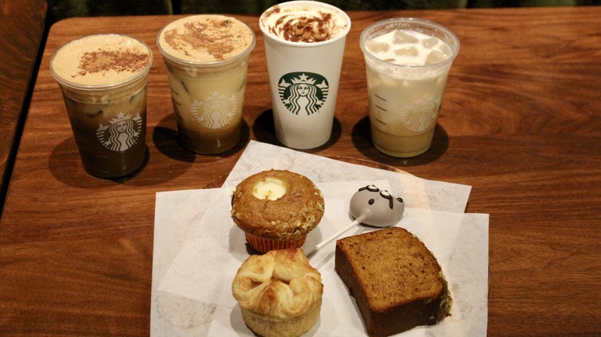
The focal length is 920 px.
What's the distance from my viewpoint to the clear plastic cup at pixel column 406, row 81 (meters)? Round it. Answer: About 0.90 meters
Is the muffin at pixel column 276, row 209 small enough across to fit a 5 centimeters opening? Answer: No
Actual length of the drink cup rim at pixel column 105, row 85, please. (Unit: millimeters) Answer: About 93 millimeters
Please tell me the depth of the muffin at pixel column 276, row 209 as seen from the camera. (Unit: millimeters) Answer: About 826 millimeters
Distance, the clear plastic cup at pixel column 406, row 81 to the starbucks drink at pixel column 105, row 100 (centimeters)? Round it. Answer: About 29 centimeters
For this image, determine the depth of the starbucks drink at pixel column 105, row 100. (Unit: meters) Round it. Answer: About 0.85 meters
